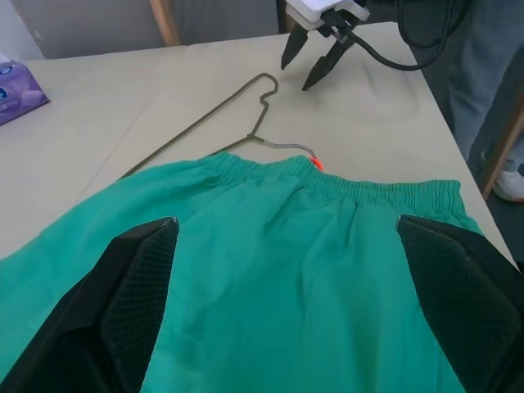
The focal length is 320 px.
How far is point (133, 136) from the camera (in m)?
0.42
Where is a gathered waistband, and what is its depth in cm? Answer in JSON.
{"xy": [434, 194], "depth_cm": 25.6}
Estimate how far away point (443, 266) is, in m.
0.08
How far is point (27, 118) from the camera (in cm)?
51.0
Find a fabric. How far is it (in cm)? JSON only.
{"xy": [291, 298], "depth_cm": 21.2}
